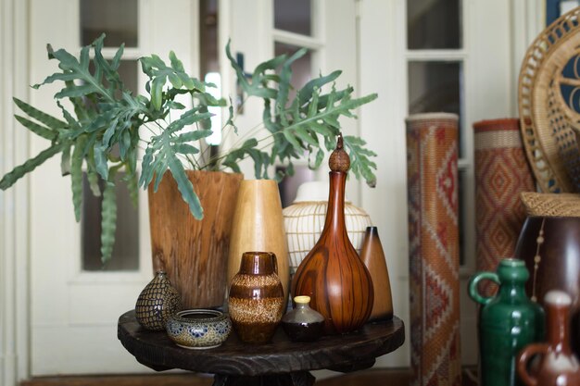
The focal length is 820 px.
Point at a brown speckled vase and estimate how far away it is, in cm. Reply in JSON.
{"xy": [256, 298], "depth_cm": 163.6}
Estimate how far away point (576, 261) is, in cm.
174.4
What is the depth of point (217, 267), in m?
1.938
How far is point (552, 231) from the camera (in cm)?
179.8
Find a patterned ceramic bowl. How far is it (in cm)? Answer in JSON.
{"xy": [198, 329], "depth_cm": 162.0}
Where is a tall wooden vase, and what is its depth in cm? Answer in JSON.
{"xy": [336, 262], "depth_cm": 170.8}
